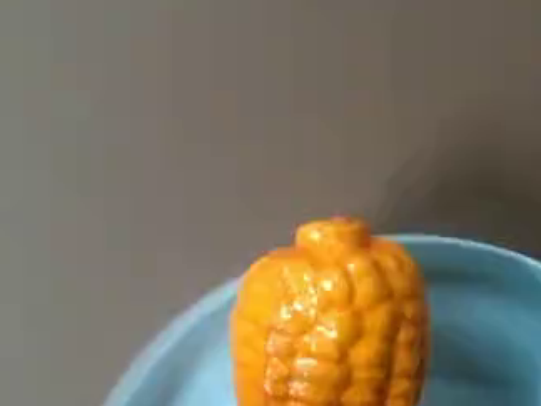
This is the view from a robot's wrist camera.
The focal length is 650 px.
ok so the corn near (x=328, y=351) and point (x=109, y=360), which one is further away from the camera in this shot point (x=109, y=360)
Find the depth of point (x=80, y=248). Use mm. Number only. 193
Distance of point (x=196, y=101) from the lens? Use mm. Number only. 189
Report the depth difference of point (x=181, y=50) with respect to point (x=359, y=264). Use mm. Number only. 63
